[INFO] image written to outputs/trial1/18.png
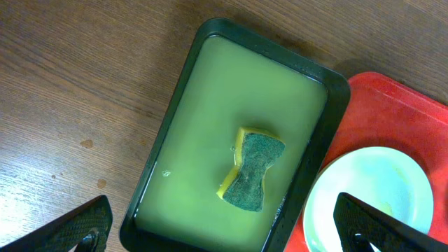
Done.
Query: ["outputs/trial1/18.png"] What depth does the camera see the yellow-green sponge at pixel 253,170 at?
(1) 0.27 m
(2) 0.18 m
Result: (1) 0.27 m
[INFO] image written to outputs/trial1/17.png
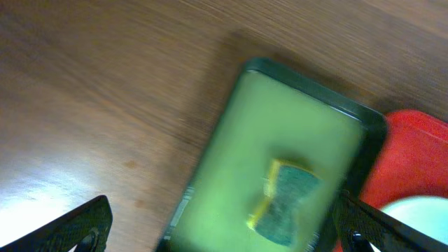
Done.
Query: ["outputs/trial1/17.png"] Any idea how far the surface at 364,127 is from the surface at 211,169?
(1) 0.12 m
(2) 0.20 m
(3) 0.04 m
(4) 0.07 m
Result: (2) 0.20 m
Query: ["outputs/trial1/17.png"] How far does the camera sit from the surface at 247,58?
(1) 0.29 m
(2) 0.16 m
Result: (1) 0.29 m
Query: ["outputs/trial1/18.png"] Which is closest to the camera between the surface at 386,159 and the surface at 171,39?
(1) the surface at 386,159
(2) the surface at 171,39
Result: (2) the surface at 171,39
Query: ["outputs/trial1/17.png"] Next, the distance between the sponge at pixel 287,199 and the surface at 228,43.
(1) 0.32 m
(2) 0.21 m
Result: (2) 0.21 m
